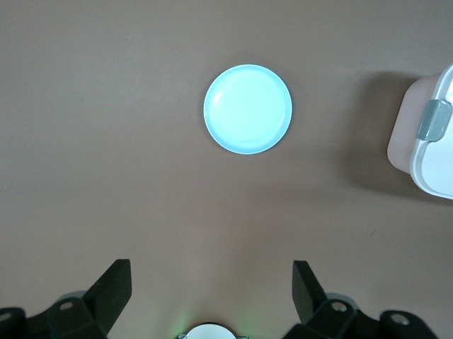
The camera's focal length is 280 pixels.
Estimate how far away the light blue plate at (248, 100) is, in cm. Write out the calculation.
Physical size ≈ 18.6 cm
Edge pixels: (248, 64), (248, 154)
Size in the image = 154 − 64 = 90 px
Depth = focal length × physical size / size in the image = 280 × 18.6 / 90 = 57.9 cm
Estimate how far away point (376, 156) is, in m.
0.60
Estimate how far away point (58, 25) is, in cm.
57.2
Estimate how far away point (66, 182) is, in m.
0.65
